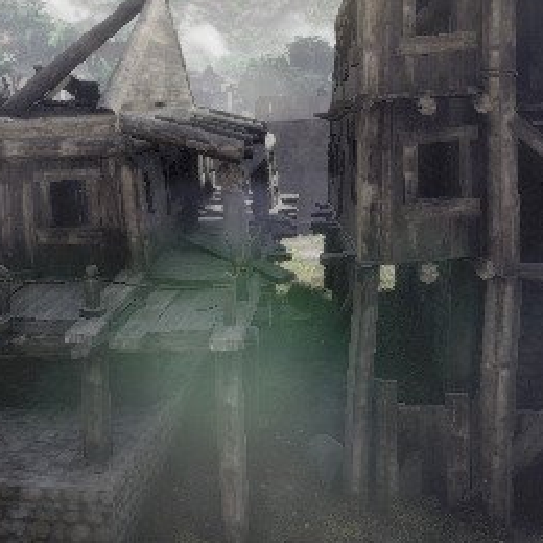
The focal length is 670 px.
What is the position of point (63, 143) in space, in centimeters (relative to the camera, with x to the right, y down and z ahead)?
(-400, -253, 1250)

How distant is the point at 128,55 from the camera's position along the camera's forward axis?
13.5m

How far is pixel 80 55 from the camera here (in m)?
15.2

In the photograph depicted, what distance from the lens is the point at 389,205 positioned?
11452 mm

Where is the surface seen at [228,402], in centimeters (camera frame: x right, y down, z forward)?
(-68, 189, 1089)

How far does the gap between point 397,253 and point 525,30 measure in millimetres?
5430

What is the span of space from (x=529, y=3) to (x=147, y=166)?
8.45m

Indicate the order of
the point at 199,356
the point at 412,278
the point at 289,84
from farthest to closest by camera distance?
the point at 289,84 → the point at 412,278 → the point at 199,356

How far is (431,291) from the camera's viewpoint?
53.1 feet

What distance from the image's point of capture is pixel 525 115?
13079 mm

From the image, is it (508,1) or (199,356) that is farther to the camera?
(199,356)

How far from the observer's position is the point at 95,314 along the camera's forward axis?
1092 cm

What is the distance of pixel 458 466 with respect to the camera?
12.2m

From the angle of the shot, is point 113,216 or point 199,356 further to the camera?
point 199,356

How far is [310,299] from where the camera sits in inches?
792

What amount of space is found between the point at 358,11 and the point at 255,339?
19.5 feet

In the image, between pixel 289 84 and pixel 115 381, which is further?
pixel 289 84

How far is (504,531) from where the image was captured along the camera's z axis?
1197 cm

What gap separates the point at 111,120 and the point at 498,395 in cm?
838

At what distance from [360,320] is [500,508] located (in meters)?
3.72

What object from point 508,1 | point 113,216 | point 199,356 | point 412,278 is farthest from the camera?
point 412,278

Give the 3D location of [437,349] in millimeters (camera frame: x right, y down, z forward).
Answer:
(3715, 1587, 15728)

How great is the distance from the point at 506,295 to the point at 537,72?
476 centimetres
